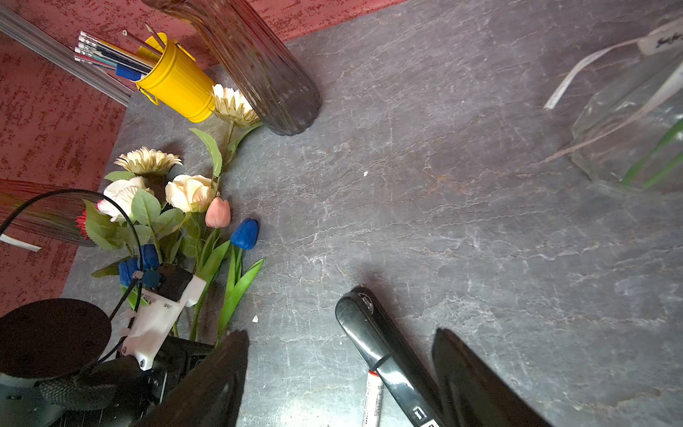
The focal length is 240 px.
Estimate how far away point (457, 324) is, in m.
0.25
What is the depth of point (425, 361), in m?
0.25
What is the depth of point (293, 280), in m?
0.33
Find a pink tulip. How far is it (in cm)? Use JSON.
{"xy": [217, 211], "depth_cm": 37.5}
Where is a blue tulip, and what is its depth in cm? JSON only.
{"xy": [245, 233], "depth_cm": 34.5}
